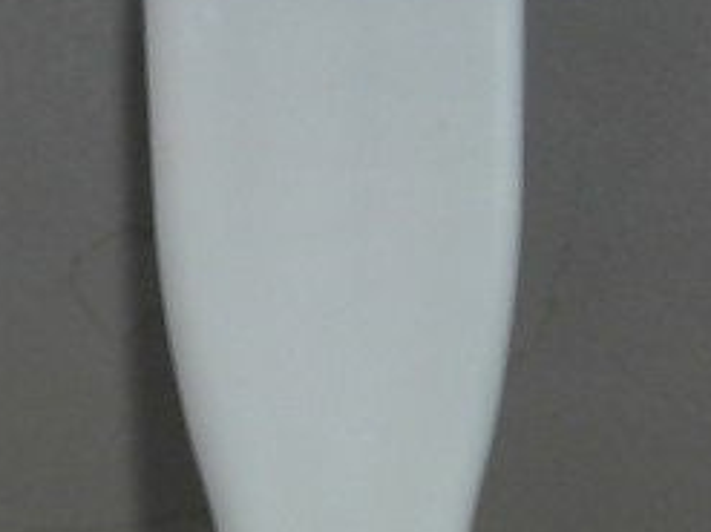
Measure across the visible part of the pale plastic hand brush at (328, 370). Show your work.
True span ≈ 3.1 cm
Opposite edges: (179, 370), (502, 370)
Span in pixels = 502 - 179 = 323 px
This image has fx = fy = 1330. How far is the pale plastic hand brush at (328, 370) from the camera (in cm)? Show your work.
Distance from the camera = focal length · true span / span in pixels = 1330 · 3.1 / 323 = 12.8 cm
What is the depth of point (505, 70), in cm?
12.8
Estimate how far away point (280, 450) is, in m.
0.126
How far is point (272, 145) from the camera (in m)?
0.124
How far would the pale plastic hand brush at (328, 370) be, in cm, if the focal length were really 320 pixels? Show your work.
Distance from the camera = focal length · true span / span in pixels = 320 · 3.1 / 323 = 3.1 cm
